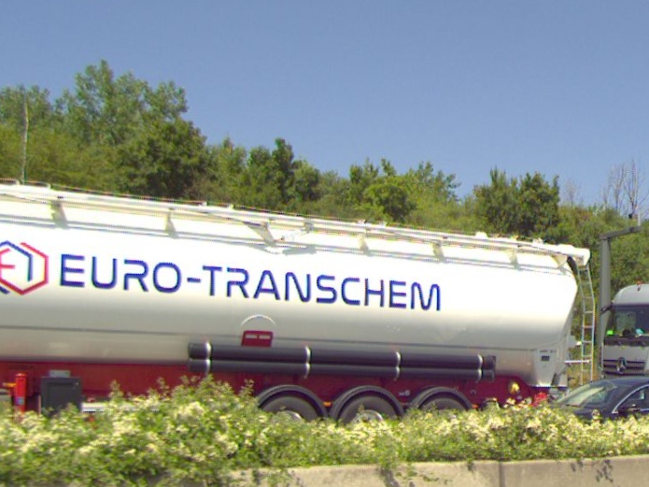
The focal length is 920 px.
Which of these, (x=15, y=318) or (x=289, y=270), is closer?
(x=15, y=318)

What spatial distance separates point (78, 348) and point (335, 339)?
12.2 feet

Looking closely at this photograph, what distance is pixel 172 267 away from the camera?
1384 cm

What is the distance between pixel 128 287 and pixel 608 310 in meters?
8.42

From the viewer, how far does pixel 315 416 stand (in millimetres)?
6197

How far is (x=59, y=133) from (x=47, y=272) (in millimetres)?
31643

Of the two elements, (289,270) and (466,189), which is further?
(466,189)

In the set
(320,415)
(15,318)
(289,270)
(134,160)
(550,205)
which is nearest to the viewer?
(320,415)

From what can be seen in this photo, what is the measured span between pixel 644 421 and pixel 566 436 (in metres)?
1.05

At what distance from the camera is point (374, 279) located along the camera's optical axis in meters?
14.9

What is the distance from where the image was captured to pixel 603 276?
53.9 ft

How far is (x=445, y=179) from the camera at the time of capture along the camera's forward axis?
63069 millimetres

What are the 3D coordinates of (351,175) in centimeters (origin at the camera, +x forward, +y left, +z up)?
(4895, -153, 334)

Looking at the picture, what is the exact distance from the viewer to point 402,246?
15.4 m

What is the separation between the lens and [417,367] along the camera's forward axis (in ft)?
48.9

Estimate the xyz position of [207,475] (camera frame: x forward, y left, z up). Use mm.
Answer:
(5355, 658, -1270)

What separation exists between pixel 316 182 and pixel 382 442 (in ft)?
146

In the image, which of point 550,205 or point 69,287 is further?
point 550,205

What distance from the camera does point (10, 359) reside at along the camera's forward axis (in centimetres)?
1357

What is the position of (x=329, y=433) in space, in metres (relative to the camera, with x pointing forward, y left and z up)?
(5.97, -0.03, -1.17)

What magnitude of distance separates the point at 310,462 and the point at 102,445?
1.19 metres

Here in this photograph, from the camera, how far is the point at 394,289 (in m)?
14.9

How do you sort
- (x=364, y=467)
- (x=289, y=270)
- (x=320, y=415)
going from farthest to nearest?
(x=289, y=270), (x=320, y=415), (x=364, y=467)
